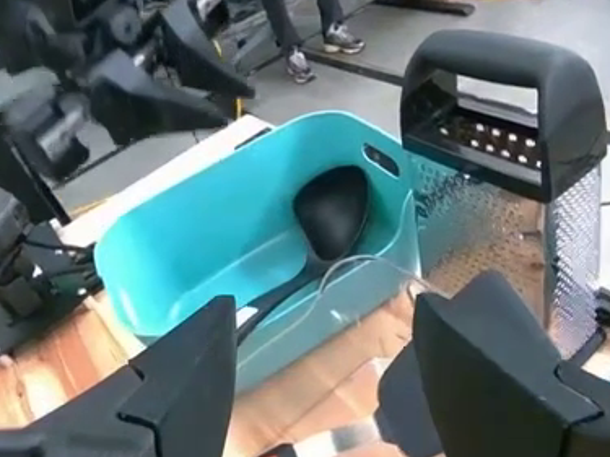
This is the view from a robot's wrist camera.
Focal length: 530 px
Can you tell how far the black ladle at column 331, row 210 is from the camera, in inches? Answer in a sentence.
=> It's about 21.3in away.
Can you tell how far point column 436, row 171 is from the camera, in inches? Answer in a sentence.
=> It's about 13.7in away.
Can you tell how far point column 244, row 356 is from the camera, in inches? Answer in a sentence.
=> It's about 15.4in away.
Can you tell how far point column 451, row 339 is from the camera, in inches? Answer in a sentence.
=> It's about 3.5in away.
Can you tell how far point column 456, row 145 is from the camera, in inches? Answer in a sentence.
=> It's about 12.8in away.
